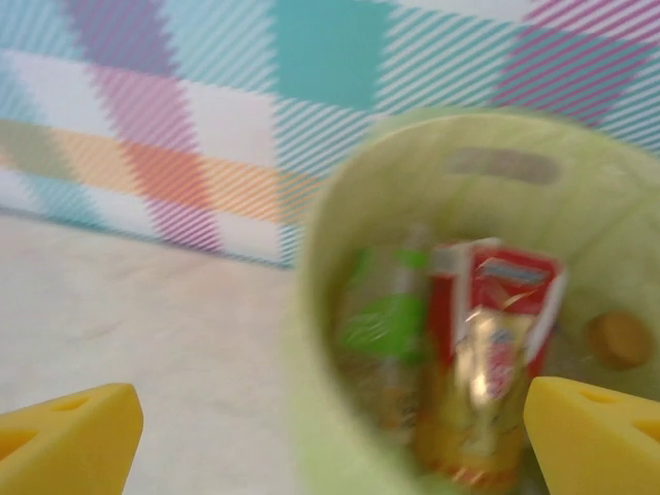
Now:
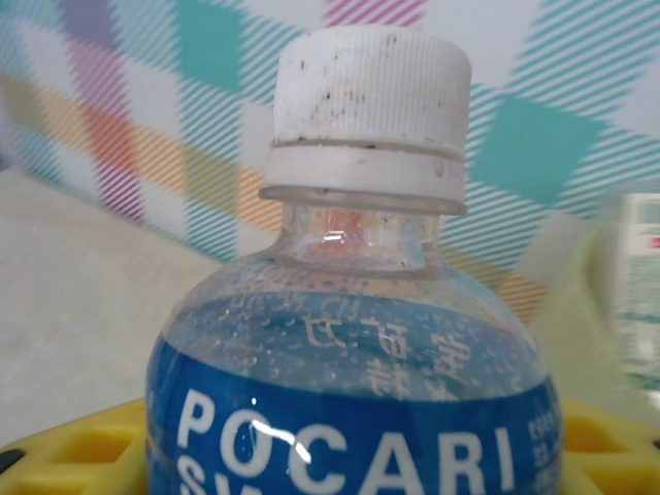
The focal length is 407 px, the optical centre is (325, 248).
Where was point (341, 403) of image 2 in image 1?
moved
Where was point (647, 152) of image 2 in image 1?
[444, 31]
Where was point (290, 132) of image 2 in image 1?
moved
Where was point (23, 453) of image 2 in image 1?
on the gripper
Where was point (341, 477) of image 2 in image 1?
out of view
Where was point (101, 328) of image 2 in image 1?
out of view
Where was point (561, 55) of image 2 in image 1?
out of view
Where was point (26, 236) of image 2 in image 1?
out of view
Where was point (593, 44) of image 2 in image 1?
out of view
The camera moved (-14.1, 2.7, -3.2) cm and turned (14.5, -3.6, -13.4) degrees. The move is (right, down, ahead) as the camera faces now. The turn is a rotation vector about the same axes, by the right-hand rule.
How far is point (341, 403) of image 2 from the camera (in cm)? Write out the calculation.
Same point in image 1: it moved, so can't triangulate
Estimated depth ≈ 5.0 cm
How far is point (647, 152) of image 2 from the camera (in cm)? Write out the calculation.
Same point in image 1: (444, 31)
Lens distortion: small
Corrected for the turn = (444, 31) rotated by (-14.5, 3.6, 13.4) degrees = (494, 179)
Parallax in x = 494 - 647 = -153 px
Pixels from centre = 494 - 325 = 169 px
Depth = (focal length · move right - pixels from centre · move ahead) / parallax = (407 · (-14.1) - 169 · (-3.2)) / (-153) = (-5738.7 - (-540.8)) / (-153) = -5197.9 / (-153) = 34.0 cm
